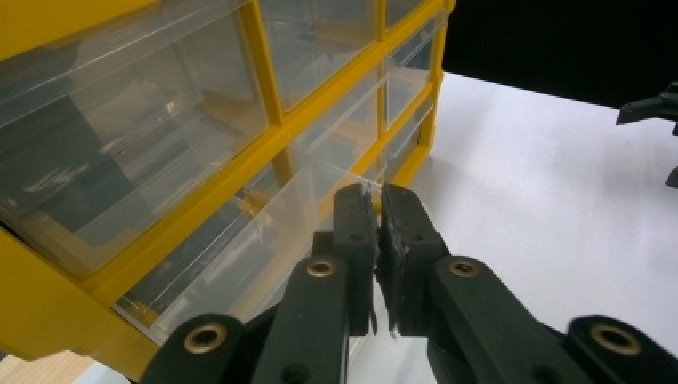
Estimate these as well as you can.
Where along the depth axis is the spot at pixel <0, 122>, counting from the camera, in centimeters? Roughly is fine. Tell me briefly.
The distance from the camera to the spot at pixel <0, 122> is 9 cm.
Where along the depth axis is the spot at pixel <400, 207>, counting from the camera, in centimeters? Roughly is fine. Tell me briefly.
The distance from the camera to the spot at pixel <400, 207> is 9 cm.
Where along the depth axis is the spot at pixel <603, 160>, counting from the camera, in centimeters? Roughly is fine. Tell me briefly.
The distance from the camera to the spot at pixel <603, 160> is 46 cm.
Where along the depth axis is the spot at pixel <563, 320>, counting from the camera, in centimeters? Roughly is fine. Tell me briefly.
The distance from the camera to the spot at pixel <563, 320> is 32 cm.
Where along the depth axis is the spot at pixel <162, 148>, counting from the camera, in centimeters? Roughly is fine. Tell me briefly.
The distance from the camera to the spot at pixel <162, 148> is 14 cm.
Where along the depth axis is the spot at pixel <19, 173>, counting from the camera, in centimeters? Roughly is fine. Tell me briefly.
The distance from the camera to the spot at pixel <19, 173> is 10 cm.
